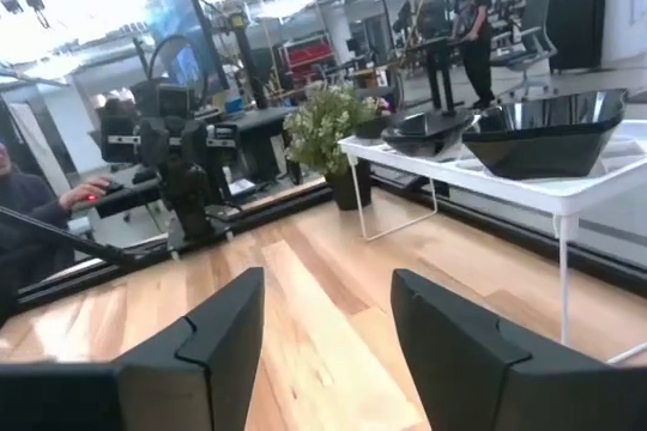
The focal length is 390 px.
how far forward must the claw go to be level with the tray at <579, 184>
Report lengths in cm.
13.0
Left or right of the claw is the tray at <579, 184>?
right
